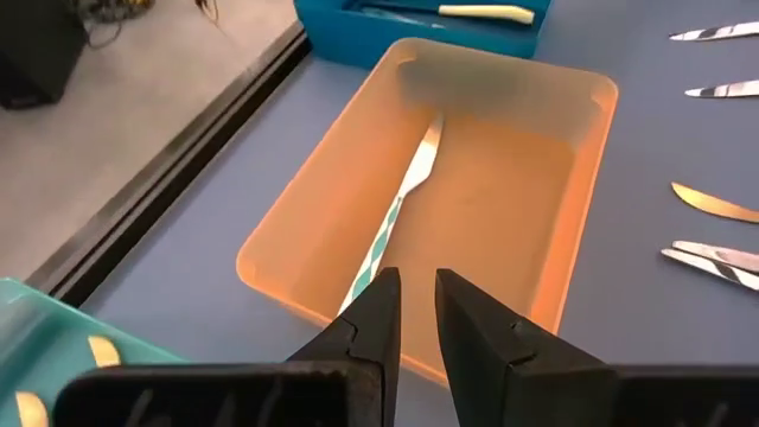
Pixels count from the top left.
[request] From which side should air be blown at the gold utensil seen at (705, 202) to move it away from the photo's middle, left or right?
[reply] left
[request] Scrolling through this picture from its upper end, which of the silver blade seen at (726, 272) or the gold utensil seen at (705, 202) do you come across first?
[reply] the gold utensil
